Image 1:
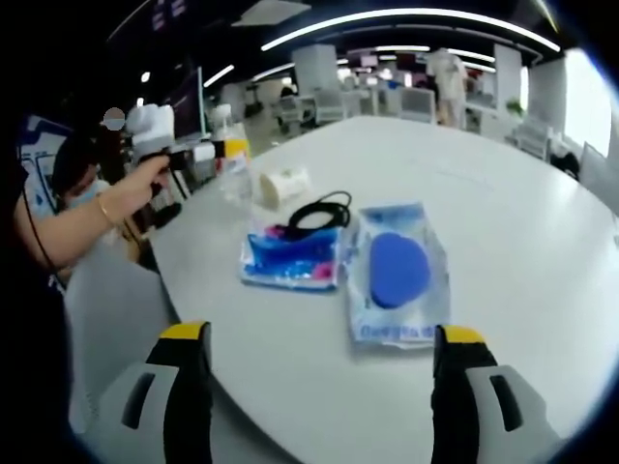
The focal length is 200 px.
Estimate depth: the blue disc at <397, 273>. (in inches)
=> 8.9 inches.
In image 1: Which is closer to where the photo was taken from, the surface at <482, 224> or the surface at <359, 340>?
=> Pretty sure it's the surface at <359, 340>.
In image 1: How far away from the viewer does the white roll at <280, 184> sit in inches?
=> Roughly 14.1 inches from the viewpoint.
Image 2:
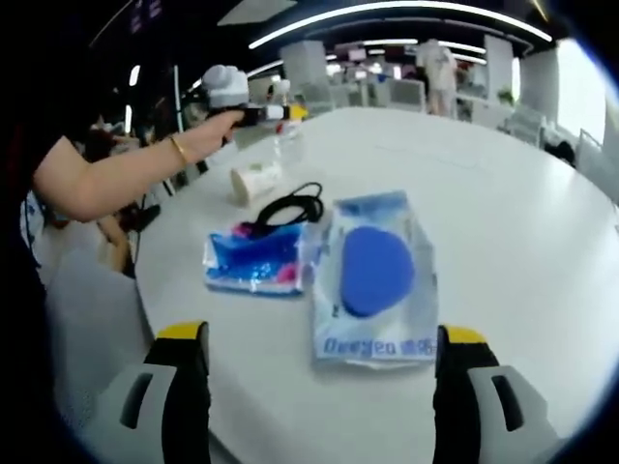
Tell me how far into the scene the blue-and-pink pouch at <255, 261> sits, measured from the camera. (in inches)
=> Its depth is about 9.3 inches.
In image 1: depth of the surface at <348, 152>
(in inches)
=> Estimated at 22.5 inches.
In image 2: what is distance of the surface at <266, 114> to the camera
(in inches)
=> Depth: 11.0 inches.
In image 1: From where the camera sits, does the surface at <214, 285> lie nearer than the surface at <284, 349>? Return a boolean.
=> False
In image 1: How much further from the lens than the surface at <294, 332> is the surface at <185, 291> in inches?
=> 2.4 inches farther.
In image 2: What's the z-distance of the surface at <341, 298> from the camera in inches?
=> About 7.4 inches from the camera.
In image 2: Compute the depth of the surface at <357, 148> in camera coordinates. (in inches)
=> 18.7 inches or so.
